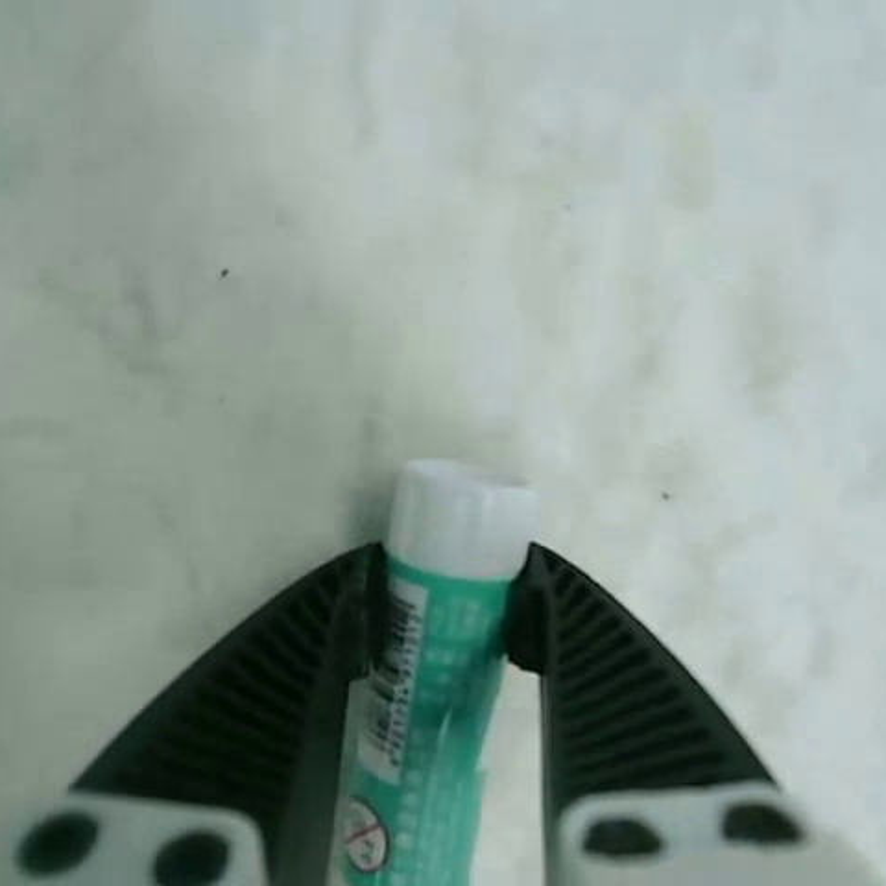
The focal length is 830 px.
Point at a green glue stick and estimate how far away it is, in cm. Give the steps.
Position in the image: (462, 521)
Endpoints: (374, 669), (497, 692)
Size in pixels = √((497 − 374)² + (692 − 669)²) = 125 px
Real size ≈ 1.9 cm
Distance from the camera = focal length × real size ÷ size in pixels = 830 × 1.9 ÷ 125 = 12.6 cm
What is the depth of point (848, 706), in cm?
14.2
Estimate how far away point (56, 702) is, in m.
0.145
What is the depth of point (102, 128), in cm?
13.3
